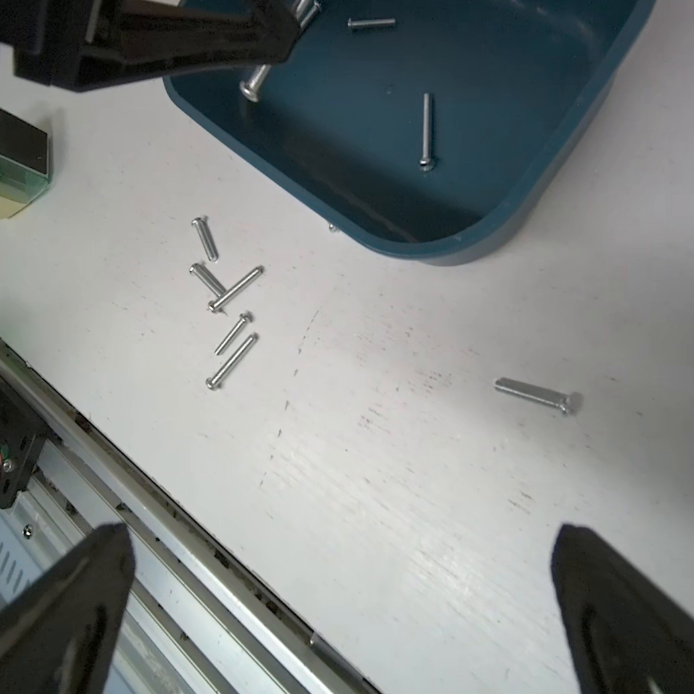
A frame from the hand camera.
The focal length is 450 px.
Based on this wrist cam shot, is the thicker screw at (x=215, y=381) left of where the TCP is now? Yes.
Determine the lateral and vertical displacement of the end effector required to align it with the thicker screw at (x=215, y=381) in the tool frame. 76 millimetres to the left and 90 millimetres down.
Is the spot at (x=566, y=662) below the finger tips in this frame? Yes.
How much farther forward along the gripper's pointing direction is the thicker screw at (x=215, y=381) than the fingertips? Around 175 millimetres.
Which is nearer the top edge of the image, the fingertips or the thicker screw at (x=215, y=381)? The thicker screw at (x=215, y=381).
